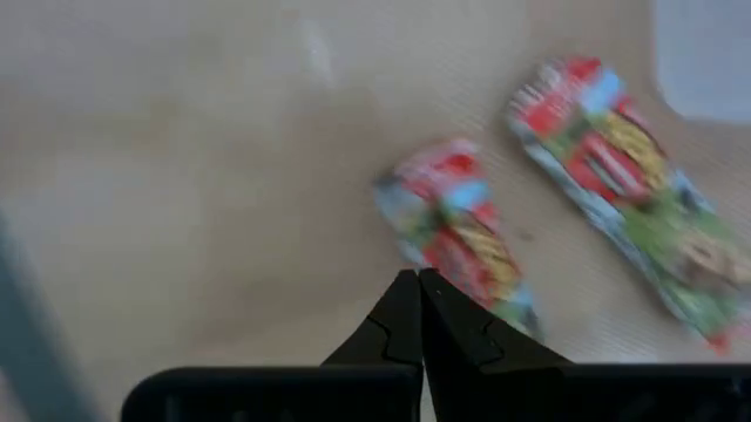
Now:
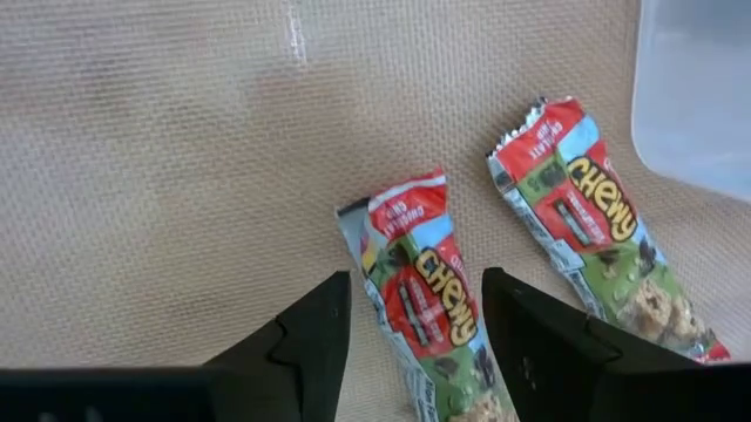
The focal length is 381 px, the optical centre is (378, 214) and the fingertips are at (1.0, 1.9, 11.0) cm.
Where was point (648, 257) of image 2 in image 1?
[691, 204]
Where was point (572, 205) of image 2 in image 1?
[602, 158]
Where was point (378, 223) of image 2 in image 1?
[414, 191]
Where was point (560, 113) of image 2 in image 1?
[582, 73]
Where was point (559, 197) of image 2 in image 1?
[588, 152]
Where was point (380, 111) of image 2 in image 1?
[402, 94]
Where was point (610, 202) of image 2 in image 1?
[643, 152]
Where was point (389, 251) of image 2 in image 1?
[427, 217]
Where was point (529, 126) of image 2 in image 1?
[552, 88]
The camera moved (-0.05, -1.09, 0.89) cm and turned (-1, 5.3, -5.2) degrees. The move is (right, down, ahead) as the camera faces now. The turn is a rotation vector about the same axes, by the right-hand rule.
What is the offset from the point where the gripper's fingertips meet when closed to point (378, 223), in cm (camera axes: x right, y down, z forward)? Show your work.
Same point in image 1: (414, 191)
Lens distortion: small
Without the rotation = (414, 191) rotated by (1, -5.3, 5.2) degrees = (381, 186)
Shift in y = 186 - 223 = -37 px
Pixels from centre = 186 - 214 = -28 px
Depth = (focal length · move down - pixels from centre · move ahead) / shift = (381 · (-1.09) - (-28) · 0.89) / (-37) = (-415.29 - (-24.92)) / (-37) = -390.37 / (-37) = 10.6 cm
Right of the camera = (x - centre x) · depth / focal length = (378 - 378) · 10.6 / 381 = 0.0 cm
Down from the camera = (y - centre y) · depth / focal length = (223 - 214) · 10.6 / 381 = 0.3 cm
From the fingertips = (right, down, depth) - fingertips = (0.0, 0.3, 10.6) - (1.0, 1.9, 11.0) = (-1.0, -1.6, -0.4) cm
Between the fingers? maybe
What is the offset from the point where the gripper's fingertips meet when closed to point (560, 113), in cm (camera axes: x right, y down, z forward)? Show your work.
Same point in image 1: (582, 73)
Lens distortion: small
Without the rotation = (582, 73) rotated by (1, -5.3, 5.2) degrees = (551, 89)
Shift in y = 89 - 113 = -24 px
Pixels from centre = 89 - 214 = -125 px
Depth = (focal length · move down - pixels from centre · move ahead) / shift = (381 · (-1.09) - (-125) · 0.89) / (-24) = (-415.29 - (-111.25)) / (-24) = -304.04 / (-24) = 12.7 cm
Right of the camera = (x - centre x) · depth / focal length = (560 - 378) · 12.7 / 381 = 6.1 cm
Down from the camera = (y - centre y) · depth / focal length = (113 - 214) · 12.7 / 381 = -3.4 cm
From the fingertips = (right, down, depth) - fingertips = (6.1, -3.4, 12.7) - (1.0, 1.9, 11.0) = (5.1, -5.3, 1.7) cm
Between the fingers? no
